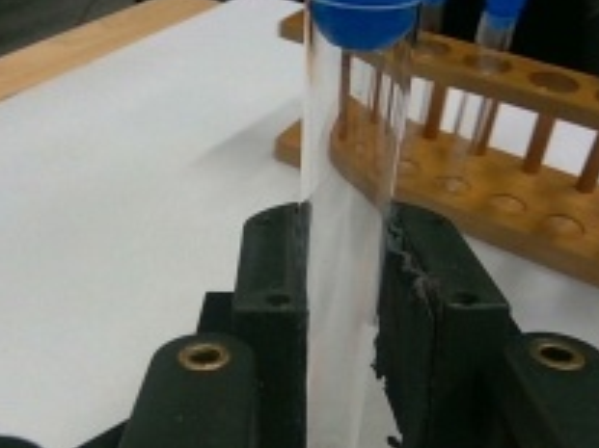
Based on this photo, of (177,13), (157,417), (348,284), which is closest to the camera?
(157,417)

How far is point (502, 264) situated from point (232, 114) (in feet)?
0.66

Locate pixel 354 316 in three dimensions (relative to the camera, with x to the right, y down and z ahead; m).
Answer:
(0.008, 0.014, 0.093)

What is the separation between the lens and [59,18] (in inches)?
80.36

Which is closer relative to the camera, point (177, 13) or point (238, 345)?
point (238, 345)

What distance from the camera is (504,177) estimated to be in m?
0.35

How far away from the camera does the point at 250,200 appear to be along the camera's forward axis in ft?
1.14

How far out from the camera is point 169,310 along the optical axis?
0.28 m

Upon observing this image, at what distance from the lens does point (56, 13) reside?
2.08m

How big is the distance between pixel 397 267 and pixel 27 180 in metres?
0.31

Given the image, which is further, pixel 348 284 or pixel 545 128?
pixel 545 128

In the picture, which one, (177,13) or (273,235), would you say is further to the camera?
(177,13)

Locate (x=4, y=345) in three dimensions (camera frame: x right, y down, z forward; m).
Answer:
(-0.126, 0.052, 0.262)

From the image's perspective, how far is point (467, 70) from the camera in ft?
0.96

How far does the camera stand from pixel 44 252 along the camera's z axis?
12.08 inches

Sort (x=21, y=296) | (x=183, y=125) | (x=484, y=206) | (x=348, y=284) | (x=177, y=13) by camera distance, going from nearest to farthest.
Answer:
(x=348, y=284) → (x=21, y=296) → (x=484, y=206) → (x=183, y=125) → (x=177, y=13)

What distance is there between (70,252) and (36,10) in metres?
2.07

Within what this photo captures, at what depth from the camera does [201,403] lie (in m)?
0.06

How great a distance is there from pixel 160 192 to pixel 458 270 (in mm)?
285

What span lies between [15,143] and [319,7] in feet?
1.19

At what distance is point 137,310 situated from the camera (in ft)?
0.92

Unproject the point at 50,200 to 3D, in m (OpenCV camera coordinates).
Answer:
(-0.136, -0.013, 0.339)
